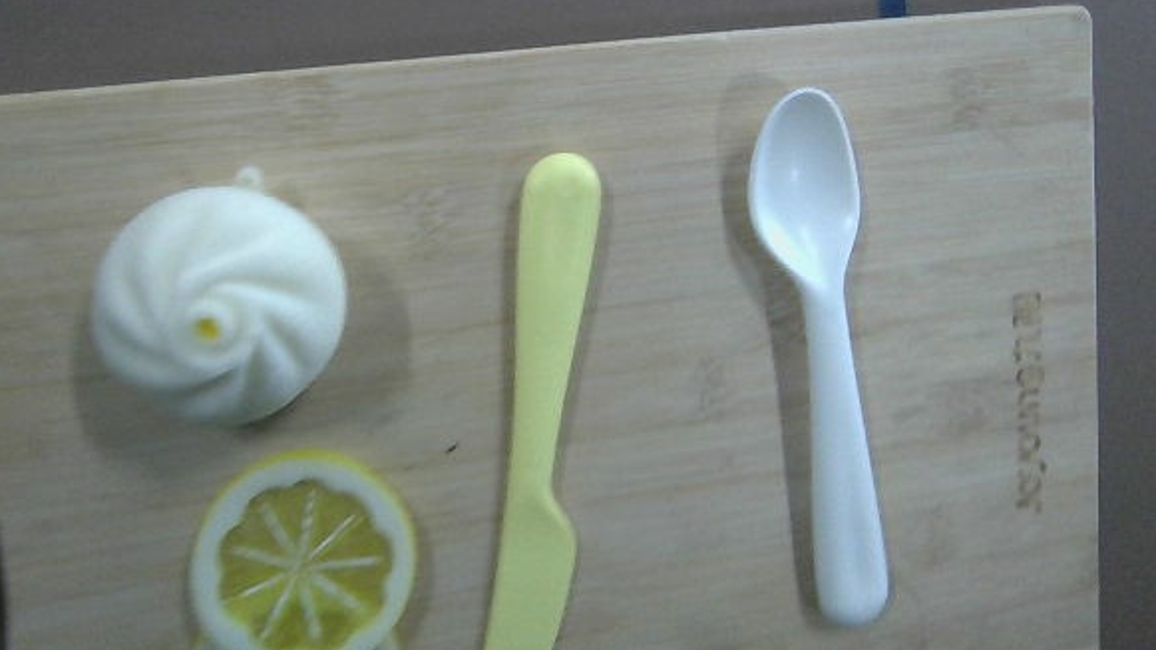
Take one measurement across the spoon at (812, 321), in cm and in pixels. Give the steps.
Physical span ≈ 16.0 cm
Endpoints: (795, 91), (836, 622)
Apparent span = √((836 − 795)² + (622 − 91)²) = 533 px
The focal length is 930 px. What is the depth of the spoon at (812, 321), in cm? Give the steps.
Distance from the camera = focal length × physical span / apparent span = 930 × 16.0 / 533 = 27.9 cm
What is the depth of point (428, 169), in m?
0.25
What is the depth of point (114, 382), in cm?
24.2
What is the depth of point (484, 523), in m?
0.26
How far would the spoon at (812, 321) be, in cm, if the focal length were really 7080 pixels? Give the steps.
Distance from the camera = focal length × physical span / apparent span = 7080 × 16.0 / 533 = 212.5 cm
